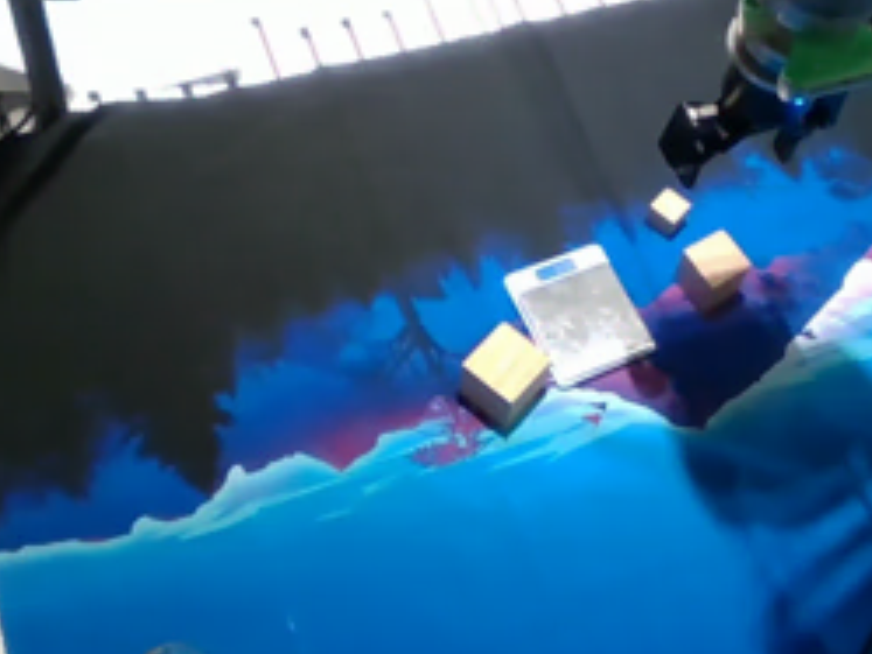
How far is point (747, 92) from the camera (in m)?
1.21
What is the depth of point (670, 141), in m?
1.28
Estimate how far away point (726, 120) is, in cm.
124.6
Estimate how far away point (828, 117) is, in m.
1.29
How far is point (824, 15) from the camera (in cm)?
109.2
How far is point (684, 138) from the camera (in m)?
1.25
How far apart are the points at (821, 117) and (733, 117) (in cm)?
10.4
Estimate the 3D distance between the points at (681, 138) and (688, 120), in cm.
1.9
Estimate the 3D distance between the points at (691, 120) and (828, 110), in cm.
12.9
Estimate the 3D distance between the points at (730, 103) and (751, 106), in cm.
2.2
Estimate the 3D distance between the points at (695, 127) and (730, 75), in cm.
4.8
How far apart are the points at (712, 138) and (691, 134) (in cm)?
3.5
